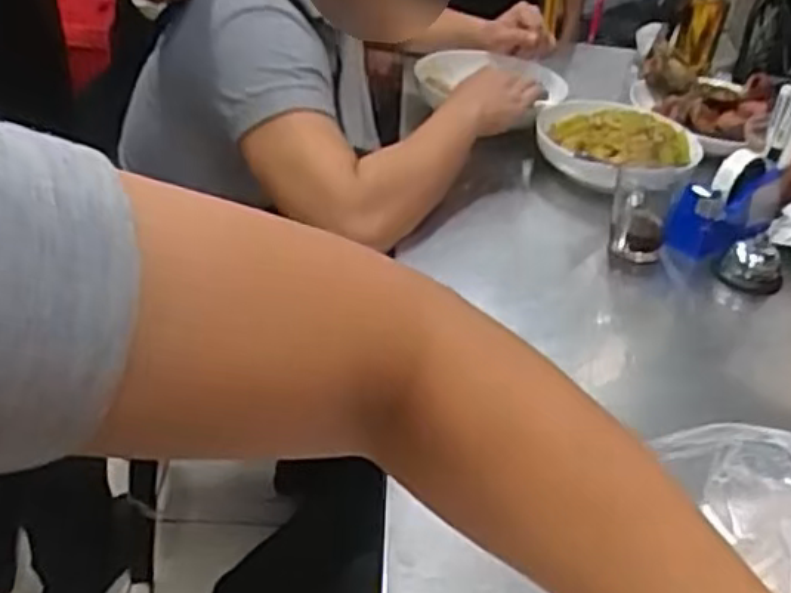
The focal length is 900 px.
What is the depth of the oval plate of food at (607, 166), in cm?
121.8
